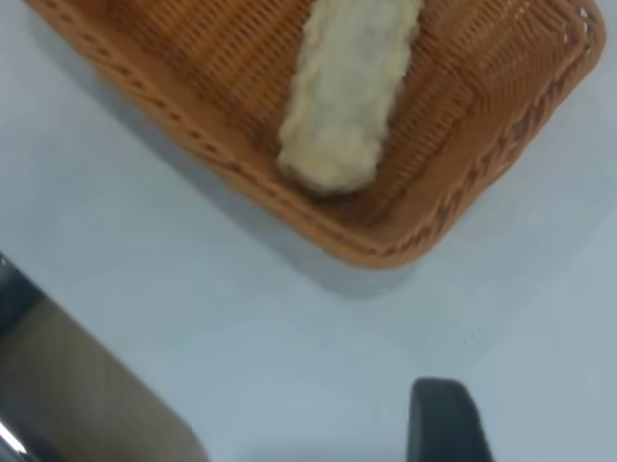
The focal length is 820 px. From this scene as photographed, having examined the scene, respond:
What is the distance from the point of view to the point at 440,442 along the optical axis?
10.3cm

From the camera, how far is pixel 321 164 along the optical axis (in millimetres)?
448

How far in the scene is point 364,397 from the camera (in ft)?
1.55

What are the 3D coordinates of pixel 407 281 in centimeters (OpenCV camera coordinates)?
(5.9, 3.0, 49.0)

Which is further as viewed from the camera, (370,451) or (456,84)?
(456,84)

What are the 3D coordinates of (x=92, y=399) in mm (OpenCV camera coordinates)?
(-344, 269, 1303)

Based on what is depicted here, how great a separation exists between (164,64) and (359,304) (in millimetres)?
188

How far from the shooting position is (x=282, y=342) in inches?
18.78

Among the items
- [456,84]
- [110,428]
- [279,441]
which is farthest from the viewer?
[110,428]

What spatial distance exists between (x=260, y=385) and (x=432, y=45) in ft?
0.76

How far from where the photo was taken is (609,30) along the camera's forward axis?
534 mm

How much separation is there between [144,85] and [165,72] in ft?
0.26

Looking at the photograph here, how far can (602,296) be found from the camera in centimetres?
49.6

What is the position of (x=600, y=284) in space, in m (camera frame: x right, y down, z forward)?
(0.172, 0.032, 0.498)

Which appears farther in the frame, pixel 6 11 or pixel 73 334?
pixel 73 334

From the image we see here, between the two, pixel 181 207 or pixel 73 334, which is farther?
pixel 73 334

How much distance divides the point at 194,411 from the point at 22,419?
3.080ft

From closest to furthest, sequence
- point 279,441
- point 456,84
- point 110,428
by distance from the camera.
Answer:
point 279,441, point 456,84, point 110,428

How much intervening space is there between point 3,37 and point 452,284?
1.032 ft

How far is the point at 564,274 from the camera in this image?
498 mm

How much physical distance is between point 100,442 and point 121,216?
897 millimetres

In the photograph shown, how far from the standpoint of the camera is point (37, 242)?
0.48 meters

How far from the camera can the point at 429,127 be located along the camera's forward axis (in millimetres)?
502
